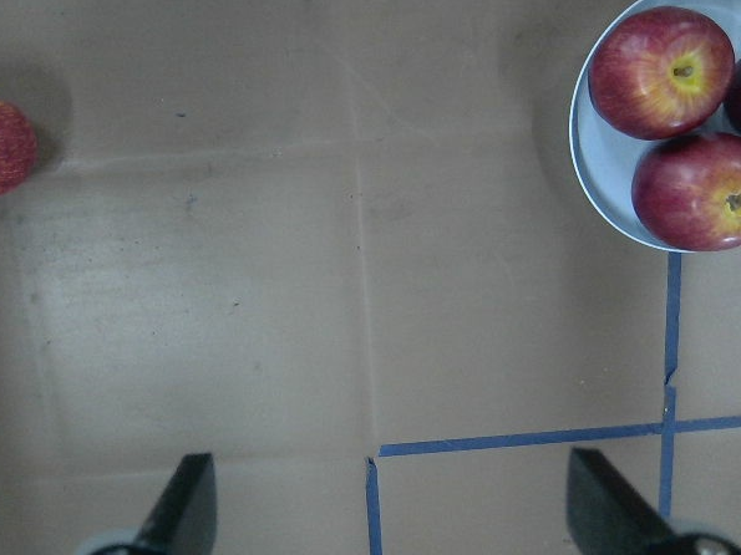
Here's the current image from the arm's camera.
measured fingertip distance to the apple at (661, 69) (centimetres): 29.4
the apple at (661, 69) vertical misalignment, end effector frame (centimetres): 14.8 up
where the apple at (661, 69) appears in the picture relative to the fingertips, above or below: above
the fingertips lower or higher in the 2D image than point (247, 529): higher
